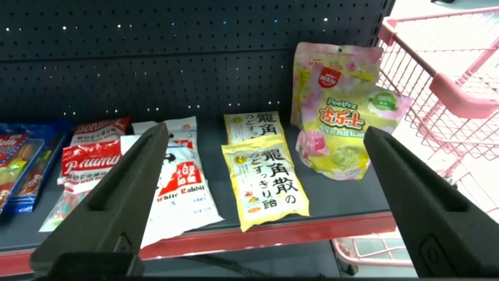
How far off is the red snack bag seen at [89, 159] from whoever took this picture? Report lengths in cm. Approx. 49.1 centimetres
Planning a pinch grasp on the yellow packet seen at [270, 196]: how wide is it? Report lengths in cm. Approx. 12.0 centimetres
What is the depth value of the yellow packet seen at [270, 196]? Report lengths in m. Approx. 0.452 metres
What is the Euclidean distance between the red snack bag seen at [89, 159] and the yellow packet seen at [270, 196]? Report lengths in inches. Approx. 13.9 inches
